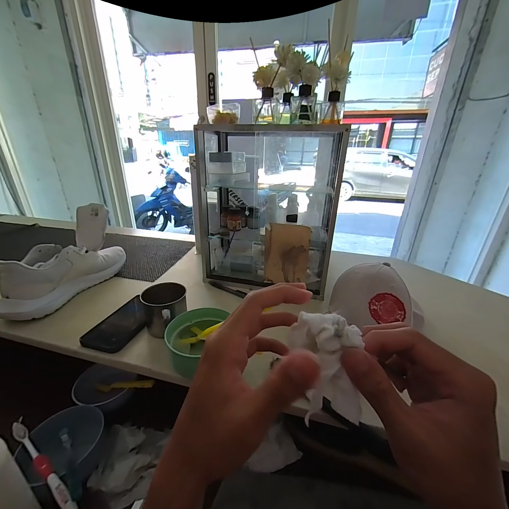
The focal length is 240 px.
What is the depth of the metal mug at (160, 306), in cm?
43.1
